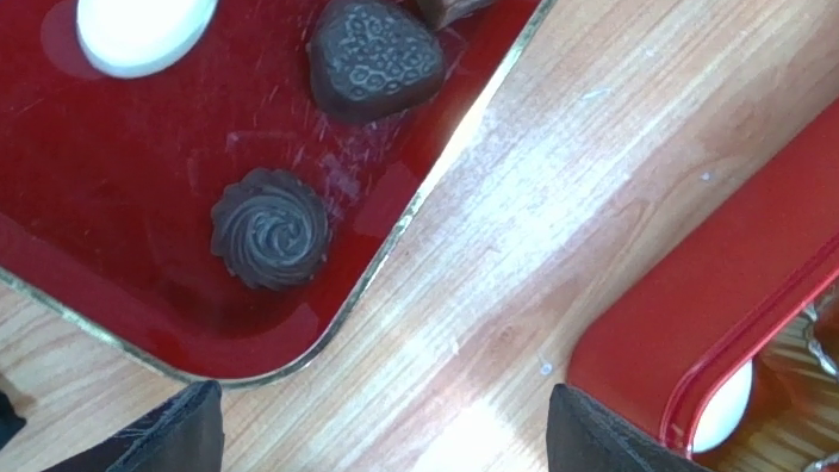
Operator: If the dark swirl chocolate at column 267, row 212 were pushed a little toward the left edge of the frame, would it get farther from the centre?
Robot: Yes
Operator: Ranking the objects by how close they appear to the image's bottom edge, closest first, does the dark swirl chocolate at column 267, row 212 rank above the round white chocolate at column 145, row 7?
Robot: Yes
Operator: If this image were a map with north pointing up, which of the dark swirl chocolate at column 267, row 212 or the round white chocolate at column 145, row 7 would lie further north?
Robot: The round white chocolate
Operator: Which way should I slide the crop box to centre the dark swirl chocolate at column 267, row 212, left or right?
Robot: Left
